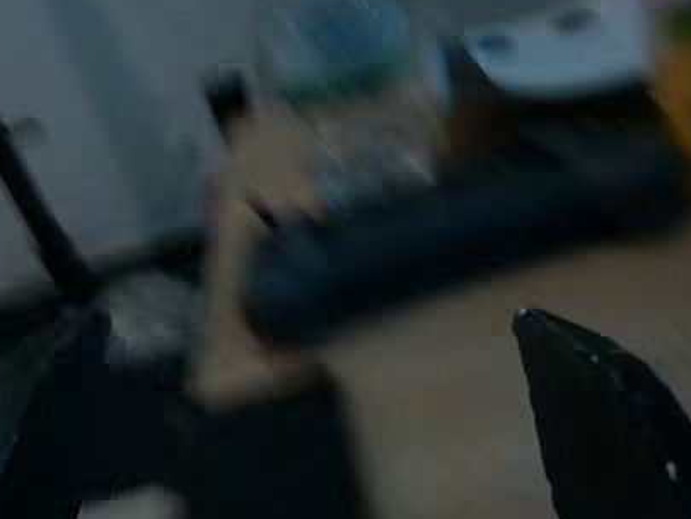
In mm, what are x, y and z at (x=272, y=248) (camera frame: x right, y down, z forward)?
(-34, -5, 318)

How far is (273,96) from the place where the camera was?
38.2cm

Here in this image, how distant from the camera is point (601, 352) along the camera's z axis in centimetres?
8.9

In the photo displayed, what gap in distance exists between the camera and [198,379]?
29.4 centimetres

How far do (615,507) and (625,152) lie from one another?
0.845 ft

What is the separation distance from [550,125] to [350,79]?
110 millimetres

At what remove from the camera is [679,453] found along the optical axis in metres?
0.073

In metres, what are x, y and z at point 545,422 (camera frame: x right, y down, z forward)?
(0.029, 0.024, 0.103)

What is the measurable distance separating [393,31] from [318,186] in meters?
0.098

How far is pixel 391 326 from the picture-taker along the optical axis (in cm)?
30.5

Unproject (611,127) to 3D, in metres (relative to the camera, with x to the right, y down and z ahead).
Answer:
(0.121, -0.061, 0.325)

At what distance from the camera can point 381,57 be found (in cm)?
38.0

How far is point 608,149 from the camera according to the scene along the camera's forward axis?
314mm

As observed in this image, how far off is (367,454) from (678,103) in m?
0.195

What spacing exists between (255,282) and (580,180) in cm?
15.0

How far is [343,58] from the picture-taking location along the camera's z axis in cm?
38.0

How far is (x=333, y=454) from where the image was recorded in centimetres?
23.9

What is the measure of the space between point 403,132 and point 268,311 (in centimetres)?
16.7
